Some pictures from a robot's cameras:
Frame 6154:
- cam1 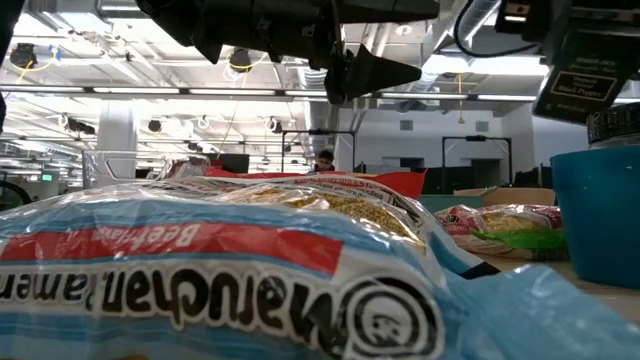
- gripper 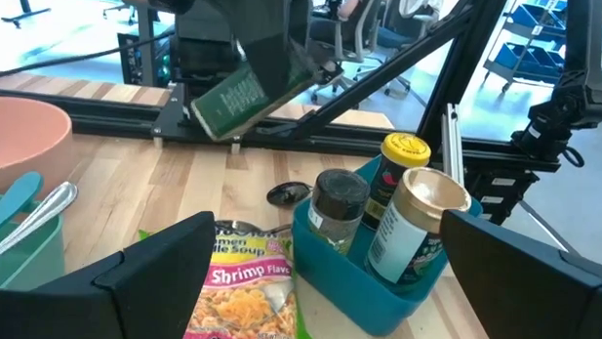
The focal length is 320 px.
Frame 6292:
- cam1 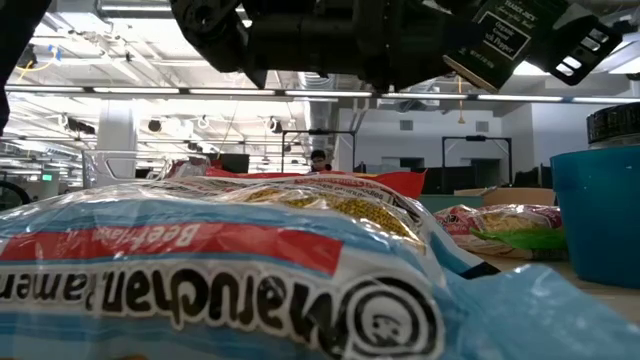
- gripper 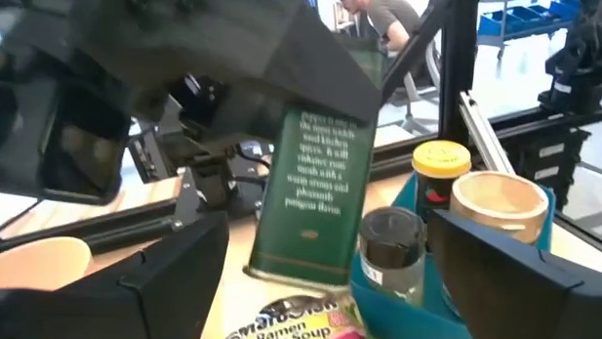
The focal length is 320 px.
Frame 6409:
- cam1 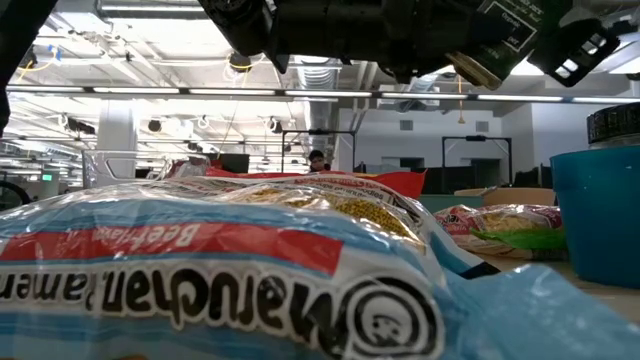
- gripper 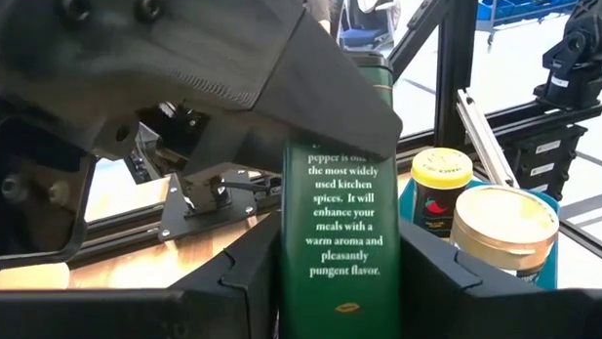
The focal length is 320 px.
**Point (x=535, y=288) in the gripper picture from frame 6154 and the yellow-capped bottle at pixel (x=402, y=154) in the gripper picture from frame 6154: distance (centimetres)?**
Roughly 25 cm.

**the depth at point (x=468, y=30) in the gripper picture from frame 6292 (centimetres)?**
Roughly 40 cm.

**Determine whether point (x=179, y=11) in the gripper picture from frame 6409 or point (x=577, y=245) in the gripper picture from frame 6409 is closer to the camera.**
Point (x=179, y=11) in the gripper picture from frame 6409.

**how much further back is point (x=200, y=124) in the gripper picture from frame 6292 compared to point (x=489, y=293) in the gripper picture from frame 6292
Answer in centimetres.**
Roughly 9 cm.

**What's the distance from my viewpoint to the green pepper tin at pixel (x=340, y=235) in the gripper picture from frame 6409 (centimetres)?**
Roughly 8 cm.

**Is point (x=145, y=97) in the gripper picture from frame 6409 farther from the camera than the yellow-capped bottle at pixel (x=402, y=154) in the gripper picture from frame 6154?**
No.

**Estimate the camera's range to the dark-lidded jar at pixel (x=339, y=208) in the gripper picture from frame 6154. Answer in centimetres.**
Roughly 24 cm.

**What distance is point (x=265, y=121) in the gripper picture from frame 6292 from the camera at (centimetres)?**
Roughly 16 cm.

